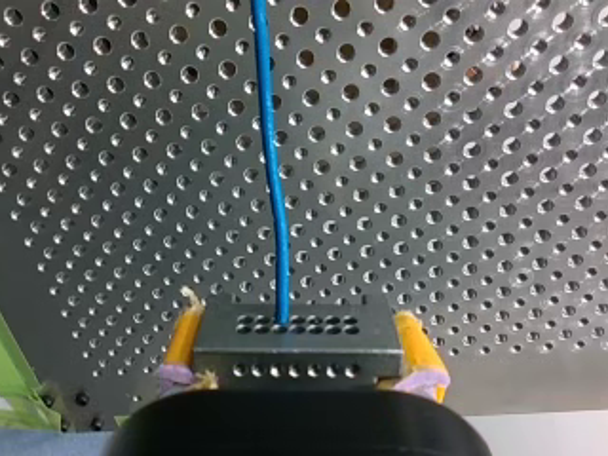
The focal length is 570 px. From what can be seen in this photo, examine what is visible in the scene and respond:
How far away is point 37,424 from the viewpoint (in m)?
0.468

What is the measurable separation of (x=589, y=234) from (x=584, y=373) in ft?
0.385

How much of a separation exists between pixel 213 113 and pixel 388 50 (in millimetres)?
95

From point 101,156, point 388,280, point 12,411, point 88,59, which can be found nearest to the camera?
point 88,59

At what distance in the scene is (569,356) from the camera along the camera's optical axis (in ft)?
1.272

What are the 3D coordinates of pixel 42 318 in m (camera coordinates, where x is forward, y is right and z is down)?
(0.396, -0.183, 0.063)

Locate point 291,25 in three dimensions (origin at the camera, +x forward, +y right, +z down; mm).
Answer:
(278, -6, -97)

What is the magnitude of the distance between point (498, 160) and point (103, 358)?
302mm

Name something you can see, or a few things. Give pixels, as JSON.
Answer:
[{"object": "connector", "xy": [299, 346]}]

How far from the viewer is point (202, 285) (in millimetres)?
372

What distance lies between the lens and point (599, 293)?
1.172 ft

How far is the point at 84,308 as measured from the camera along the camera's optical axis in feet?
1.272

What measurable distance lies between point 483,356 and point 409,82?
20.2cm

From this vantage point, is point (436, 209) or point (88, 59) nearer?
point (88, 59)

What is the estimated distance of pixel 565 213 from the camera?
0.328 metres

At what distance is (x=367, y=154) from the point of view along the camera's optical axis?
31.4 cm

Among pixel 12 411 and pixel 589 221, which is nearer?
pixel 589 221

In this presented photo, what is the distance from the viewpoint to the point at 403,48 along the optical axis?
0.282 m
